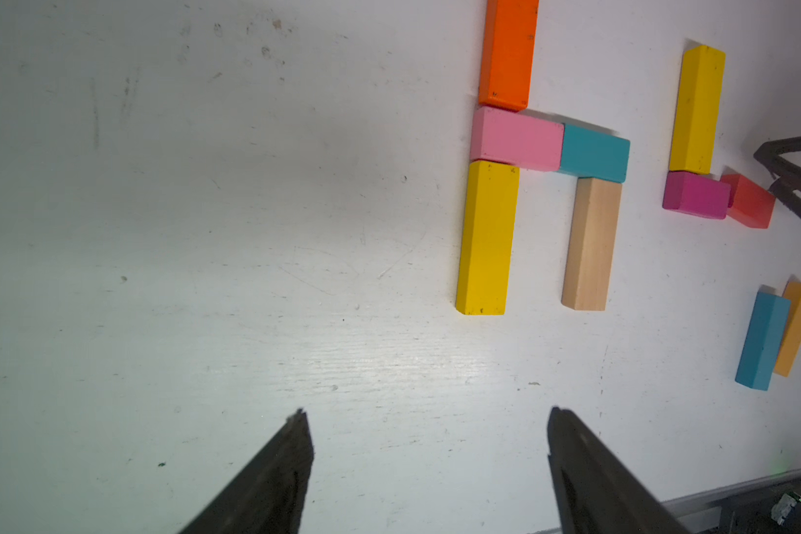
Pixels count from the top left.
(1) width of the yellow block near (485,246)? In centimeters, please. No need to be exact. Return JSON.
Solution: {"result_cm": 3}
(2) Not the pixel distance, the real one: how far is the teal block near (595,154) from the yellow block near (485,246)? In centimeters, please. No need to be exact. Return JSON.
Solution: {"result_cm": 10}
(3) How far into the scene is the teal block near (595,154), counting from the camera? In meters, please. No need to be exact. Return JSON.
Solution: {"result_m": 0.22}
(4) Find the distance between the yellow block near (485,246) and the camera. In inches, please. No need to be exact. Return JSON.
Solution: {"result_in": 8}
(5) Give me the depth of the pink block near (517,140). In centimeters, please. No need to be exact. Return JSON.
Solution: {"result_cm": 20}
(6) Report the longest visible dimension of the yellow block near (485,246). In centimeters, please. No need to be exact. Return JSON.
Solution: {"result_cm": 9}
